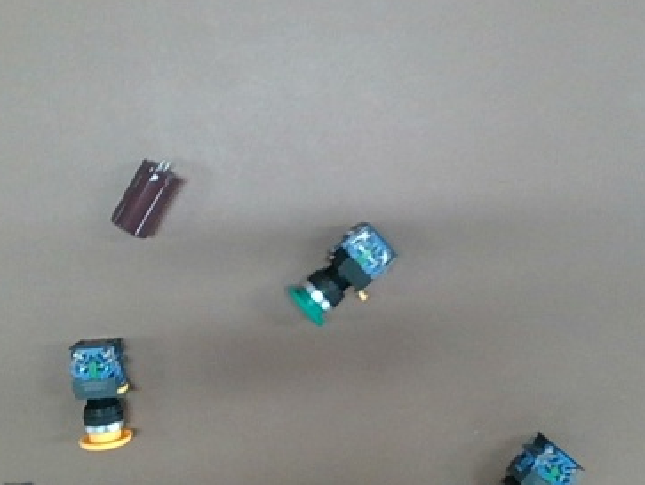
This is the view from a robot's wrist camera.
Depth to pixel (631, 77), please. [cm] 52 centimetres
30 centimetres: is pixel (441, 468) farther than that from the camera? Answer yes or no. yes
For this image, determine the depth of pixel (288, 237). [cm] 52 centimetres
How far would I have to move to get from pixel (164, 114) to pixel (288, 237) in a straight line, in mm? 128 millimetres
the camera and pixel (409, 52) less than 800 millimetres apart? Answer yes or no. yes
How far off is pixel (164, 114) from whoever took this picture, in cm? 50 centimetres
